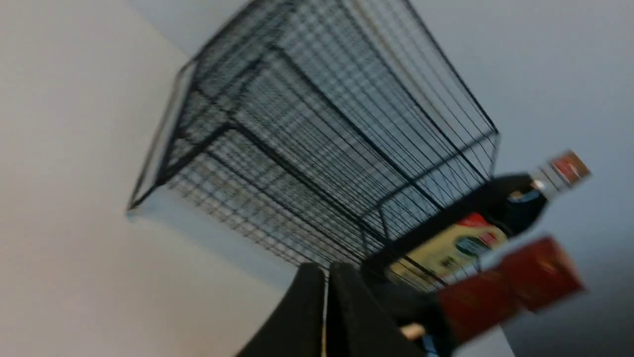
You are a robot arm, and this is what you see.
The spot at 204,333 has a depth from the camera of 37 centimeters.
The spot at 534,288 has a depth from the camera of 22 centimeters.
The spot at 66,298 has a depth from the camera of 30 centimeters.
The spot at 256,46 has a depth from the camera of 56 centimeters.
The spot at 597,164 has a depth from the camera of 81 centimeters.
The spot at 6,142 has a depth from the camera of 33 centimeters.
